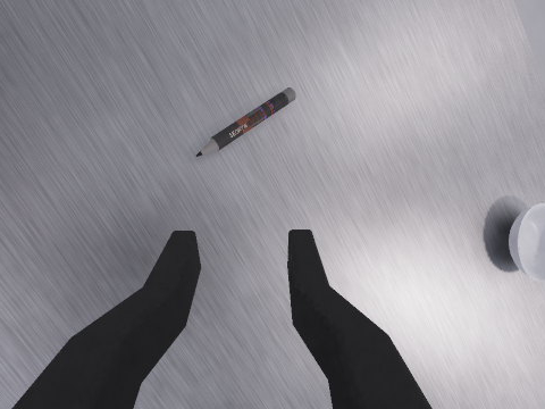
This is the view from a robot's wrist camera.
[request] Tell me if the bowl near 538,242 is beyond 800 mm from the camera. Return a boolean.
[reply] false
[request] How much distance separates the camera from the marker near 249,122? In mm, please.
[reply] The marker near 249,122 appears at a camera distance of 248 mm.
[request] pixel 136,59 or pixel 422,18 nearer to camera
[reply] Between pixel 422,18 and pixel 136,59, the nearer to the camera turns out to be pixel 136,59.
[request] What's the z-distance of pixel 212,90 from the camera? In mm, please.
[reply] The scene depth at pixel 212,90 is 250 mm.
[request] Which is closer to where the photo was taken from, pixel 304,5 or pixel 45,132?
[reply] Of pixel 45,132 and pixel 304,5, the one nearer the lens is pixel 45,132.
